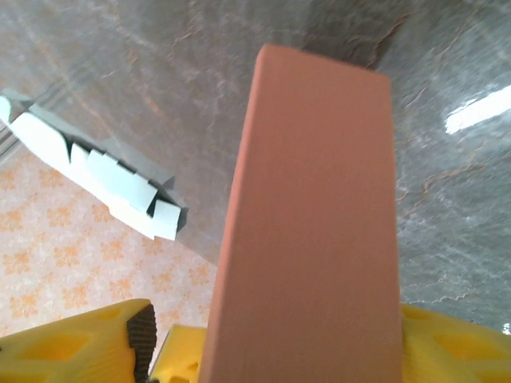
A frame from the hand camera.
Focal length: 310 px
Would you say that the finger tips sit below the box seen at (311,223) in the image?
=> Yes.
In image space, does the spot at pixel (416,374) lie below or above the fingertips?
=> Below.
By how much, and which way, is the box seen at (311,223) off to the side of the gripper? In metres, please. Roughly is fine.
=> Right by 0.01 metres.
